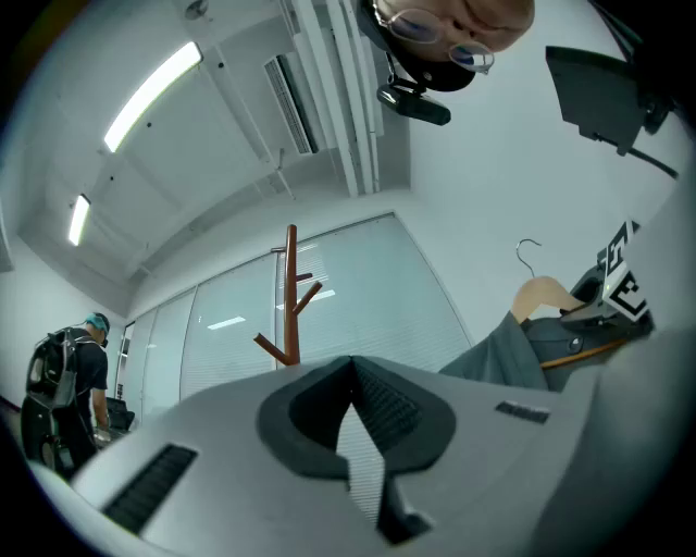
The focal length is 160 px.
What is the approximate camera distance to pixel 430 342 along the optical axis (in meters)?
0.678

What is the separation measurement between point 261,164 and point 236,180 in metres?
0.321

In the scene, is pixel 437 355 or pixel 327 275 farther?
pixel 327 275

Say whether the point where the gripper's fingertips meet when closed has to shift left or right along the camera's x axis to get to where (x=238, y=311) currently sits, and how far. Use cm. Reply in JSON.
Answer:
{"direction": "left", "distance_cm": 76.3}

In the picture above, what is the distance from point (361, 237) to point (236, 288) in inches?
38.87

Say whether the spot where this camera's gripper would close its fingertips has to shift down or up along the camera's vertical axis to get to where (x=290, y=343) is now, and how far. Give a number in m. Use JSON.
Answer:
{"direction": "down", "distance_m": 0.038}

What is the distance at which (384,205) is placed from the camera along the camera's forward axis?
1147mm

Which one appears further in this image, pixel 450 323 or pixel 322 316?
pixel 322 316

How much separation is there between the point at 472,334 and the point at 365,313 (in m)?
0.530

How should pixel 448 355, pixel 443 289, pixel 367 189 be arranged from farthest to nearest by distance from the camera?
pixel 367 189 > pixel 443 289 > pixel 448 355

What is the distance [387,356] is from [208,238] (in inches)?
83.33

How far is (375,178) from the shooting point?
1.241 metres

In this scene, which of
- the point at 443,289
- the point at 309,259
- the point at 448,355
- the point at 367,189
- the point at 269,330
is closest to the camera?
the point at 448,355

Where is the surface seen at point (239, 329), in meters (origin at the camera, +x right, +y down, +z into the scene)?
(-0.711, 0.342, 0.940)

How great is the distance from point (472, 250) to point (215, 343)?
1771 millimetres

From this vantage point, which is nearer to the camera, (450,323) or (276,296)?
(450,323)

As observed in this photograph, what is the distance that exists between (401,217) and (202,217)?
2270mm

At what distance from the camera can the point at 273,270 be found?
1.093m

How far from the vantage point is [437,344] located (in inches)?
26.18

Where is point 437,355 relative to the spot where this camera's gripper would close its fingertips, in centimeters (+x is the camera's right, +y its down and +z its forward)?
(40.0, 30.2, 54.2)

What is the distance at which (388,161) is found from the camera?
51.36 inches

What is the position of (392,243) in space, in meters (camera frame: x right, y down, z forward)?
(0.267, -0.208, 0.966)

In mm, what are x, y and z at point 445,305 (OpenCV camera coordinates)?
(480, 138, 735)

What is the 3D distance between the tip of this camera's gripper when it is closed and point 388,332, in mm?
694

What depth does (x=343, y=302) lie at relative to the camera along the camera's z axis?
2.830 feet

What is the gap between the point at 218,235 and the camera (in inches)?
58.29

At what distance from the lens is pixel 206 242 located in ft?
4.914
